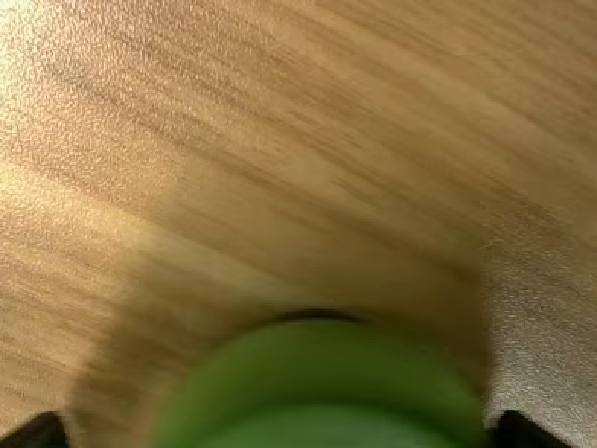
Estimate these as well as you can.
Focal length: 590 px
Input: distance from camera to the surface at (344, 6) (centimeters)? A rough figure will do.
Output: 7 cm
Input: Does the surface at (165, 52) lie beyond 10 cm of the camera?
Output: no
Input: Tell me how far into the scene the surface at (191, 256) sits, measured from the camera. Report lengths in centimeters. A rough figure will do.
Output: 9 cm
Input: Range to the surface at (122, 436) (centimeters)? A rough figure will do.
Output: 10 cm
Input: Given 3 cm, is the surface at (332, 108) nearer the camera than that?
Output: no
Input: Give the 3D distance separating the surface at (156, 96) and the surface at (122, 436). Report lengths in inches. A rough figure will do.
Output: 2 in
